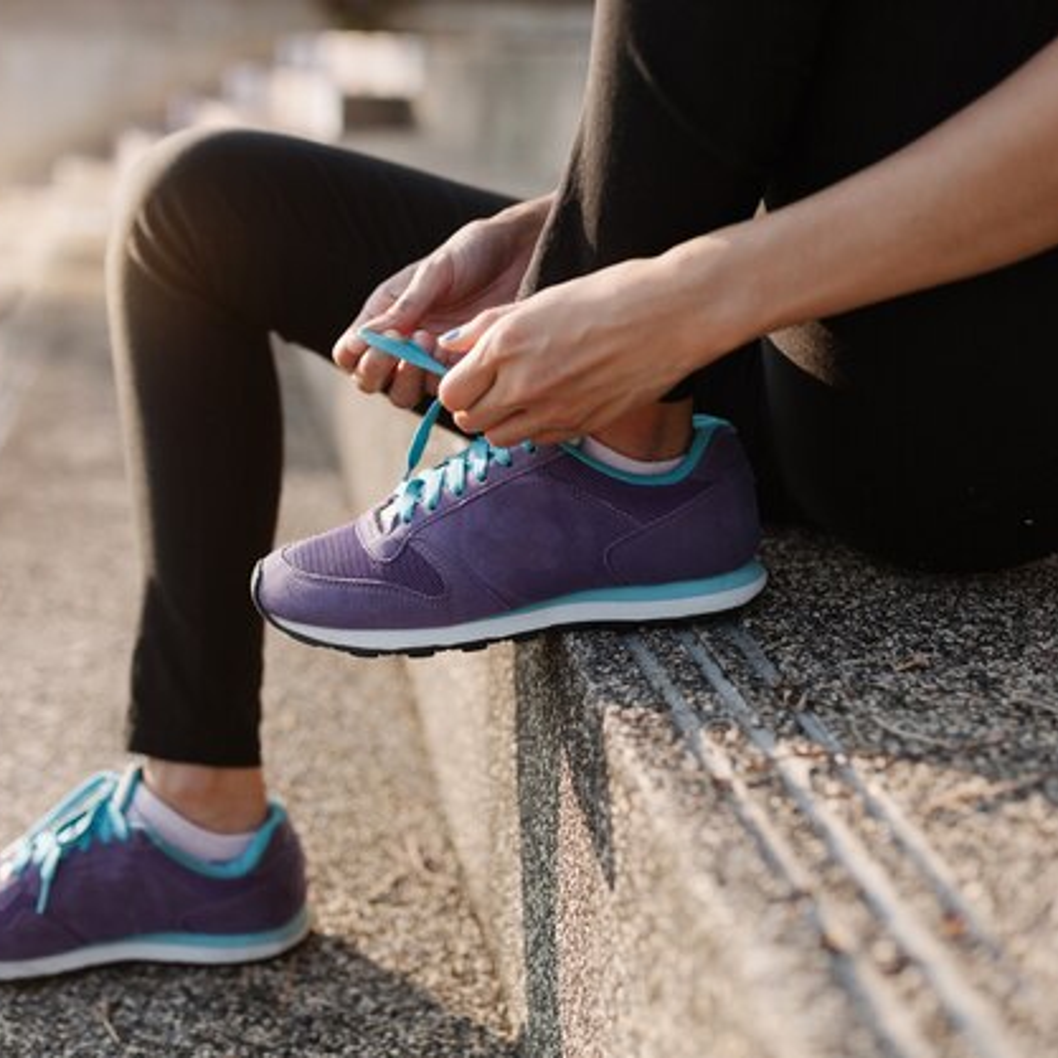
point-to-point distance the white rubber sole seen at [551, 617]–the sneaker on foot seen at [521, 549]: 42 mm
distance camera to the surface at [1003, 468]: 1131 mm
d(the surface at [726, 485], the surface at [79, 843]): 449 mm
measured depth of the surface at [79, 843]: 1362 mm
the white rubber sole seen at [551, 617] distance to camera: 1176 mm
